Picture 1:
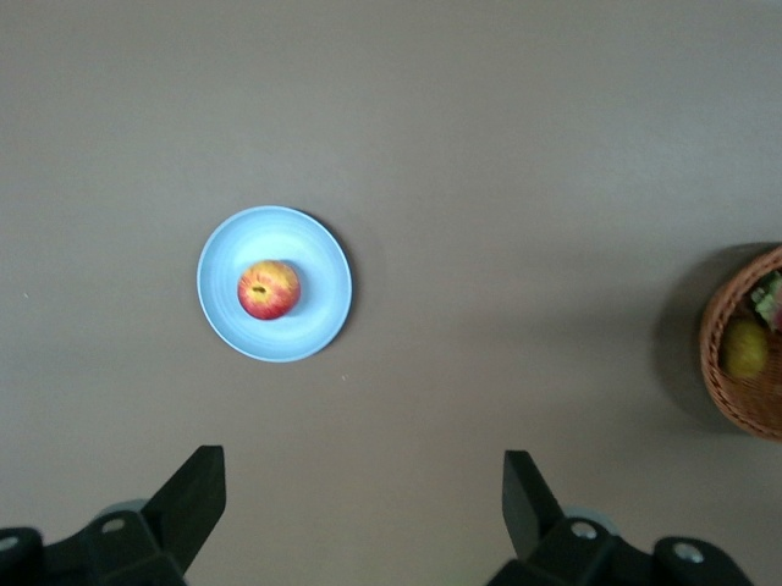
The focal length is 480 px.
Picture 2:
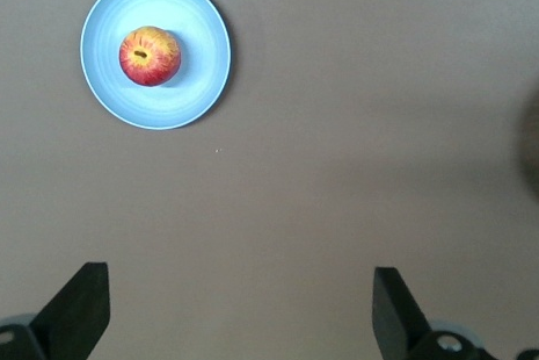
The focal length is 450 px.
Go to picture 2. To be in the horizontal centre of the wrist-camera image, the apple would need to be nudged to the right.
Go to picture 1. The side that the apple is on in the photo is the left.
